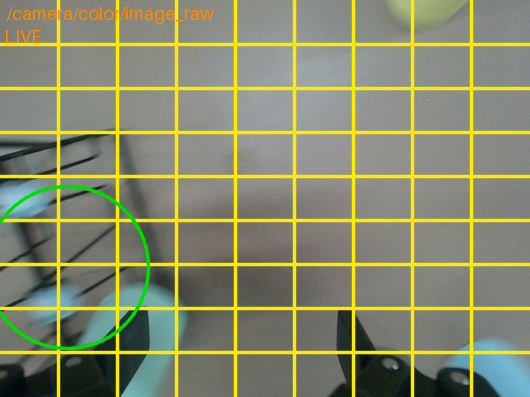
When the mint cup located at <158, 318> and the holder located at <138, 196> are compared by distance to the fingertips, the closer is the mint cup.
